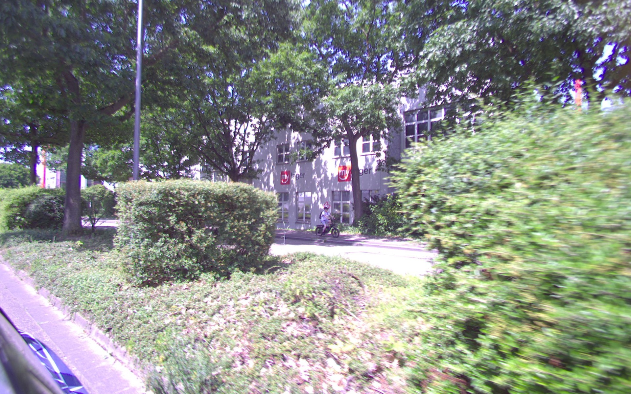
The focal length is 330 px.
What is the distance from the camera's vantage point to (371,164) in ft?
90.2

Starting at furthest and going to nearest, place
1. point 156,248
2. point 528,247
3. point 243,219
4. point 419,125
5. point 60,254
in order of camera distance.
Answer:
point 419,125 > point 528,247 > point 156,248 > point 60,254 > point 243,219

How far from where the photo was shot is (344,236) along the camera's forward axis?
61.3 feet

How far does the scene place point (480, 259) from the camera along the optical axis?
11.4m

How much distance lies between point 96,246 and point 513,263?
1253 cm

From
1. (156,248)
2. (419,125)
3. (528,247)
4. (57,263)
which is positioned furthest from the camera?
(419,125)

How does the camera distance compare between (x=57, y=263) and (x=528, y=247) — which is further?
(x=528, y=247)

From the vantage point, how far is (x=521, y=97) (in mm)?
2828

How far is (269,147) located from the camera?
35793 mm

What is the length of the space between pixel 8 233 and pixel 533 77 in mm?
14753

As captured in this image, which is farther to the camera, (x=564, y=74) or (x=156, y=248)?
(x=156, y=248)

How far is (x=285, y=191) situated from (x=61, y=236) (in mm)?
23537

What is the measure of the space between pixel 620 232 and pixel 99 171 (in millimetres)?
43047

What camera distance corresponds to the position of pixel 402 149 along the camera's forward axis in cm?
2586

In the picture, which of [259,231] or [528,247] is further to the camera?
[528,247]

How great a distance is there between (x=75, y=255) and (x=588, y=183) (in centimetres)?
936

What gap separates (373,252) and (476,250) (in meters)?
4.24

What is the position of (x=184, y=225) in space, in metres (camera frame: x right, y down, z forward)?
(-1.69, 0.38, 4.39)

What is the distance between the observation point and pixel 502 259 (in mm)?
11312

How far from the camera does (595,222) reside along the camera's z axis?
57.8 inches

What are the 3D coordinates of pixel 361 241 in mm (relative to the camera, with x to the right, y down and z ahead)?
(2506, 2192, 16352)

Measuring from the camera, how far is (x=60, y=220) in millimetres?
12425

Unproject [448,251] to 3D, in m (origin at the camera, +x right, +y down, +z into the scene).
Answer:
(5.49, 2.13, 13.08)
